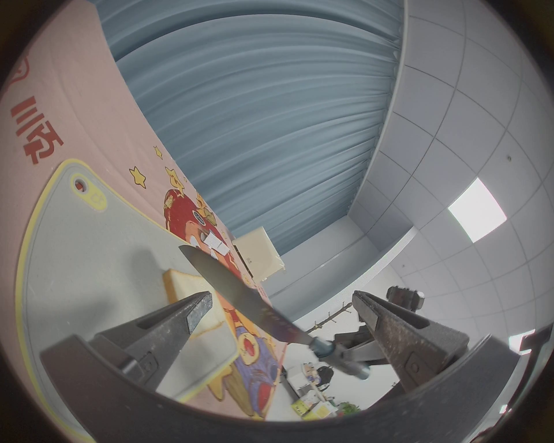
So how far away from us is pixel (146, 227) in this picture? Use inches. The camera is 5.8 in from pixel (146, 227).
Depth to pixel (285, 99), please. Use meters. The camera is 0.851 m from pixel (285, 99).
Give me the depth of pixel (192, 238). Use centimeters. Its depth is about 27.6 cm.
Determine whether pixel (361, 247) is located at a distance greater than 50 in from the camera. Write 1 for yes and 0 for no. 1
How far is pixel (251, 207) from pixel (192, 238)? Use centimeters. Around 123.8 cm.
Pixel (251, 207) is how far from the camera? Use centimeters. 149.9 cm, roughly.
